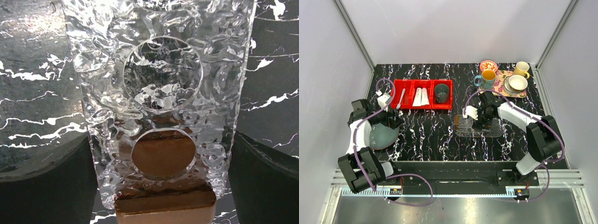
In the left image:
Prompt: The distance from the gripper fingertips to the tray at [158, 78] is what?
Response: The distance separating the tray at [158, 78] from the fingertips is 6.6cm.

